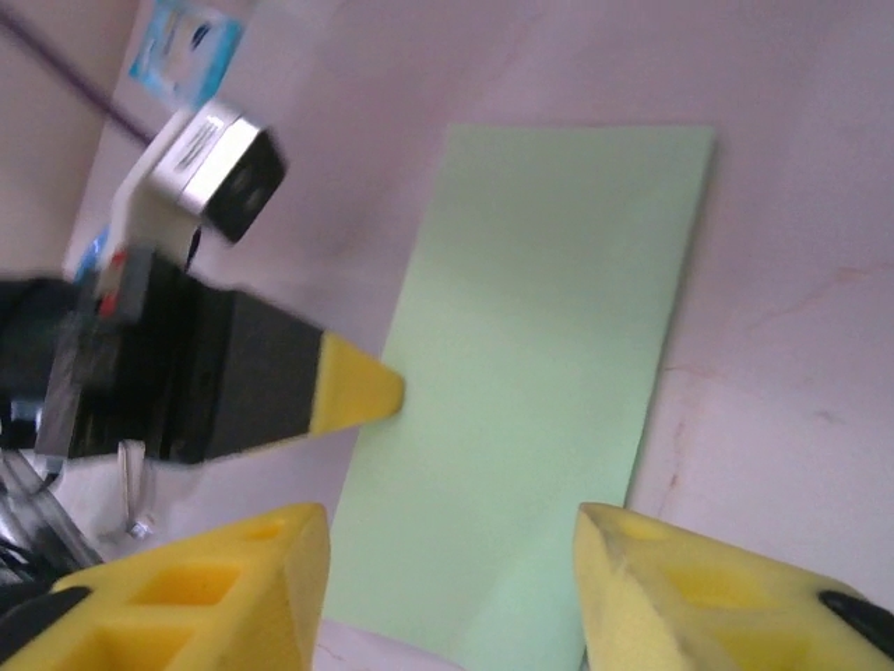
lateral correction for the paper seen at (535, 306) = right
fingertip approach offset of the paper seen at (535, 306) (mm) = 126
